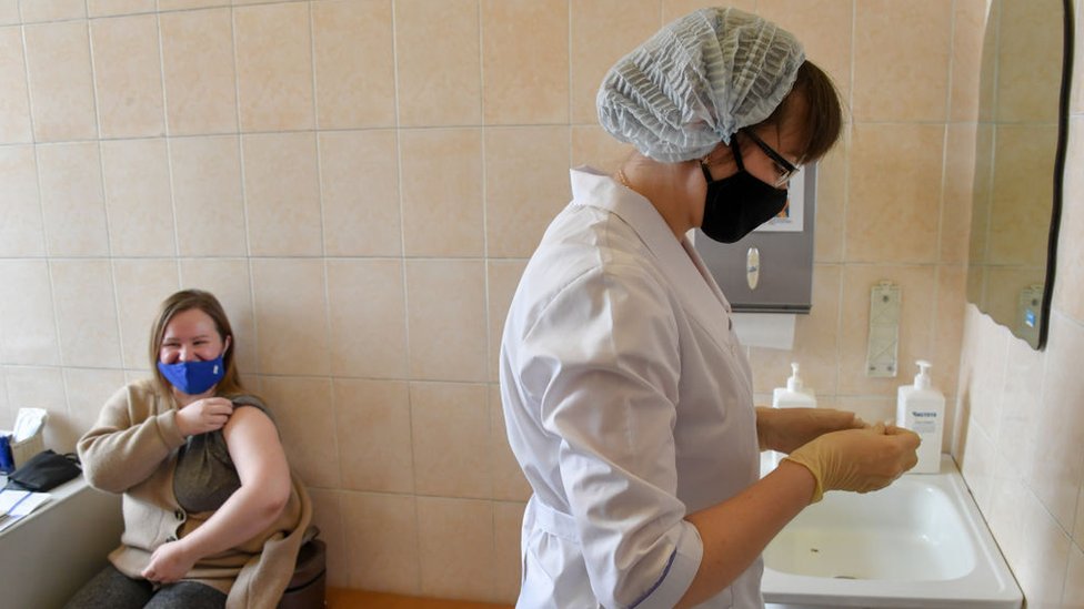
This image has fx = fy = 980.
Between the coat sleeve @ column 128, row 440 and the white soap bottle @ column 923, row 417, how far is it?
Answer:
1.68 metres
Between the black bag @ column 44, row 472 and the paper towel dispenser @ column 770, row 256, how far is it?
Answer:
1.76 metres
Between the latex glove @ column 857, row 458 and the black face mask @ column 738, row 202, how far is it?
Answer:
0.42 metres
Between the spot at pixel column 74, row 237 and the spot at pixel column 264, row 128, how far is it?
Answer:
0.59 metres
